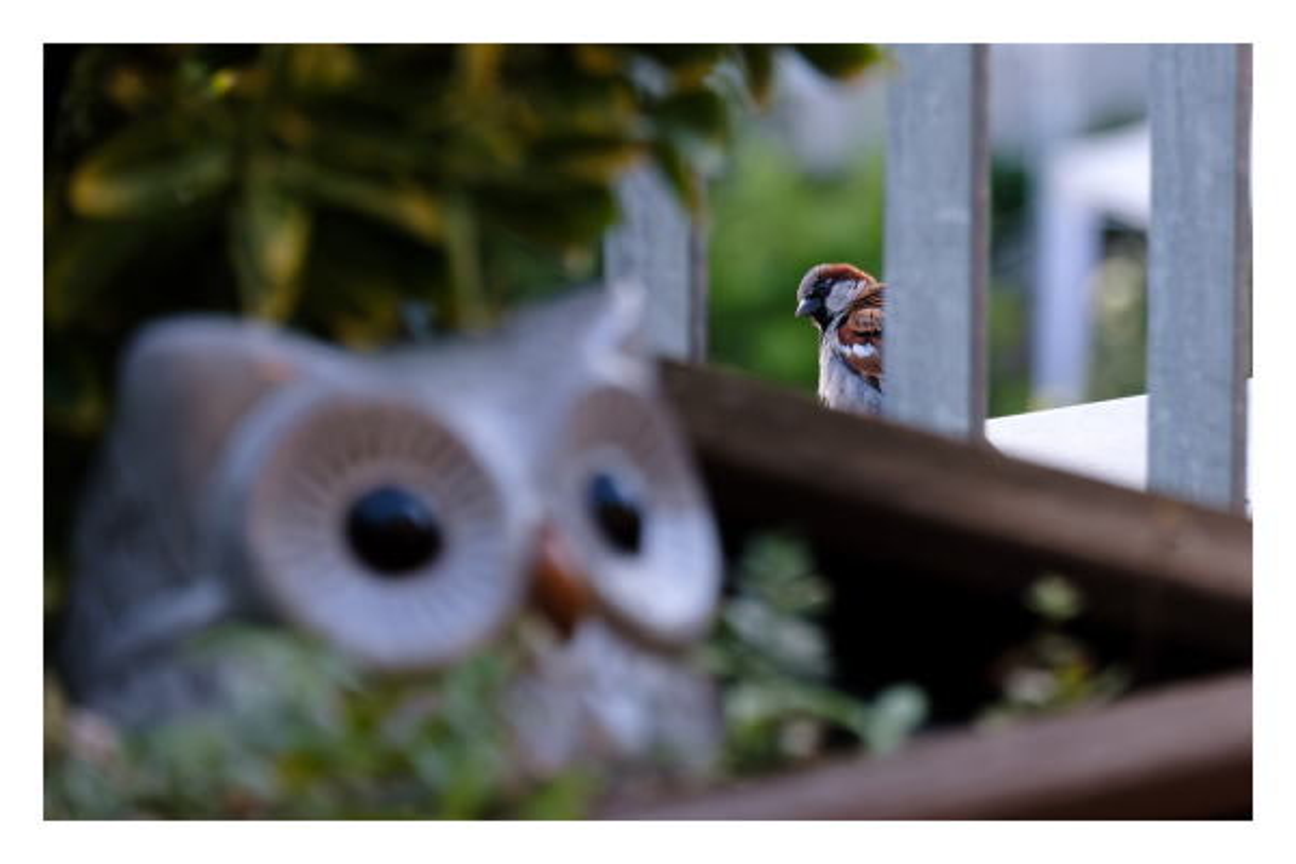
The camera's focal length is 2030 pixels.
**I'd like the distance from the camera to the ceramic owl statue.**
60.7 cm

**I'd like the distance from the camera to pixel (281, 204).**
66.5 cm

**I'd like the distance from the camera to the vertical railing bar at (1199, 271).**
78.7 cm

**I'd like the distance from the camera to pixel (906, 409).**
78.8 cm

**I'd like the distance from the camera to pixel (197, 189).**
67.1 cm

**I'd like the distance from the camera to pixel (186, 612).**
61.3 cm

**Between the vertical railing bar at (1199, 271) and the ceramic owl statue at (405, 521), how far is it?**
35.0 cm

